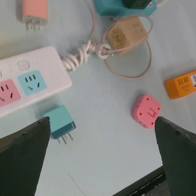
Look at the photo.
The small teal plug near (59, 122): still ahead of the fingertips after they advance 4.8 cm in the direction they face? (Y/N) Y
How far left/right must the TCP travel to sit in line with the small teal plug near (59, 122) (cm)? left 7.1
